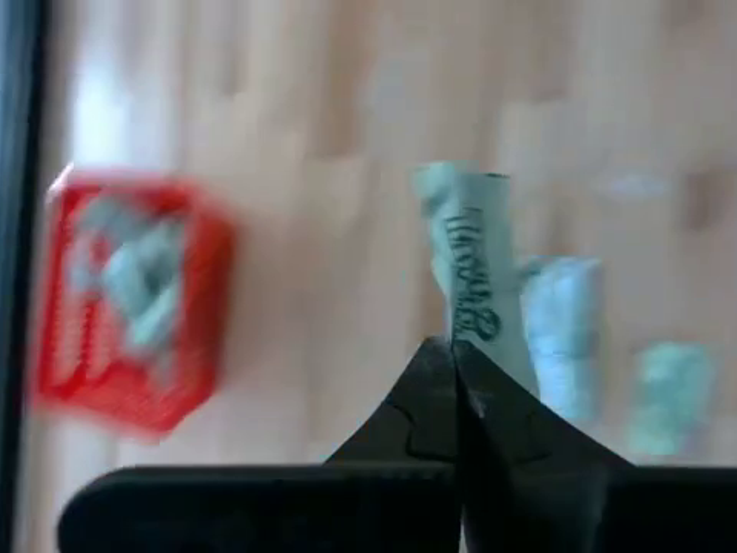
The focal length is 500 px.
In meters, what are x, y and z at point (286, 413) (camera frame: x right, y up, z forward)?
(-0.053, -0.090, 0.329)

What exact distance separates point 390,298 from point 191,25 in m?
0.255

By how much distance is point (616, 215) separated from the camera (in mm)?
261

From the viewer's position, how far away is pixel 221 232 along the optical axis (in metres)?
0.332

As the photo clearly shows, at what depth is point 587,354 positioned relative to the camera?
0.860ft

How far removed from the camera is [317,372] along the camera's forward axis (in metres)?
0.322

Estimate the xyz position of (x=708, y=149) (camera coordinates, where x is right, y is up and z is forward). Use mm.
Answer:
(179, 67, 246)

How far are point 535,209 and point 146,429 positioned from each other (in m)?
0.270

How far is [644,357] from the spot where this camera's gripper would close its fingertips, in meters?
0.194

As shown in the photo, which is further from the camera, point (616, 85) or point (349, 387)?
point (349, 387)

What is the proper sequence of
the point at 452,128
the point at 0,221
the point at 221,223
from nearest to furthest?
the point at 452,128, the point at 221,223, the point at 0,221

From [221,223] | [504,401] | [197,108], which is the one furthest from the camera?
[197,108]

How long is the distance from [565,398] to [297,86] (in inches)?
10.25

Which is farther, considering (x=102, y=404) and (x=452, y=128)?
(x=102, y=404)

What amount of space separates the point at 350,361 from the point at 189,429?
132 millimetres

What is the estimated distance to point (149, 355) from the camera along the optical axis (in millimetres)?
312

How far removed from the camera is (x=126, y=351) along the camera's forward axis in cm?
37.0

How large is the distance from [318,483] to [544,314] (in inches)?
10.05

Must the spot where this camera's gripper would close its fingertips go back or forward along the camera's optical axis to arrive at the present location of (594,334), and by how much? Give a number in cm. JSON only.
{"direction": "forward", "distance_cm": 15.4}

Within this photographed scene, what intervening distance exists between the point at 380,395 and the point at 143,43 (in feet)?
1.045

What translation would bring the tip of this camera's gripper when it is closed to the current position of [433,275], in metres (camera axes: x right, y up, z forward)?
(0.021, 0.021, 0.190)

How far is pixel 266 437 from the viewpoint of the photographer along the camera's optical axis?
13.12 inches

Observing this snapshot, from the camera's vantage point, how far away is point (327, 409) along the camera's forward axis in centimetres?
31.8

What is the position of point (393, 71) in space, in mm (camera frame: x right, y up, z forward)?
(17, 130, 315)

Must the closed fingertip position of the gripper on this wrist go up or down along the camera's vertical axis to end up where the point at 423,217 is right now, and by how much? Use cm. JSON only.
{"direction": "up", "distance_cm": 5.6}

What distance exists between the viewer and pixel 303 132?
0.337 metres

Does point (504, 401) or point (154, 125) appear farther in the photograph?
point (154, 125)
